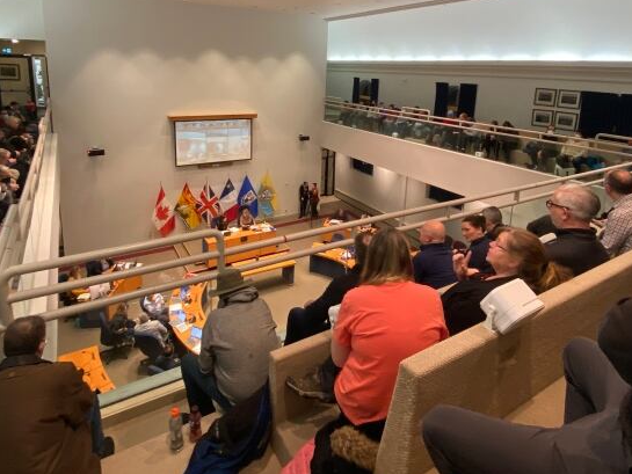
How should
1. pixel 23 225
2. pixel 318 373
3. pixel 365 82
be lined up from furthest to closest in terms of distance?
1. pixel 365 82
2. pixel 23 225
3. pixel 318 373

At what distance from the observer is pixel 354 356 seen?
2.01 metres

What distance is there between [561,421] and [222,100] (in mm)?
12443

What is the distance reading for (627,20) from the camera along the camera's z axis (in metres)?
9.41

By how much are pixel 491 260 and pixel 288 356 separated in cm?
113

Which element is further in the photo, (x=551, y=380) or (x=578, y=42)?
(x=578, y=42)

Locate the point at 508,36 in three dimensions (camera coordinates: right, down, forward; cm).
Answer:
(504, -525, 1204)

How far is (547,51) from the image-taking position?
11.2m

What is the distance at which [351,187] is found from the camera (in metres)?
16.8

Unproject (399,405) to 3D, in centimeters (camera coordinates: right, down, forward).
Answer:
(29, 59, 165)

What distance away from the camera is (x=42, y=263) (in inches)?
91.9

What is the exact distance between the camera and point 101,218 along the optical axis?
1202 cm

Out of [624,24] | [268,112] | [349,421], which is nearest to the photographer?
[349,421]

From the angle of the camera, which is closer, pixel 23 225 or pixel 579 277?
pixel 579 277

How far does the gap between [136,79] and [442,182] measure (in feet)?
25.6

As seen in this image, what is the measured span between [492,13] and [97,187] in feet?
36.4

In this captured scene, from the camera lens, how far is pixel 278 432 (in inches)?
96.1

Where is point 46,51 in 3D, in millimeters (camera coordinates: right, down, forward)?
(-5949, -4117, 10710)

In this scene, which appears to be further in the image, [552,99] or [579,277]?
[552,99]

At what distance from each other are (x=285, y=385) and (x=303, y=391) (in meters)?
0.13

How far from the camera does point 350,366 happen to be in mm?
2020

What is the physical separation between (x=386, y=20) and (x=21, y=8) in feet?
38.4

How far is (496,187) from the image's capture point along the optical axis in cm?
915
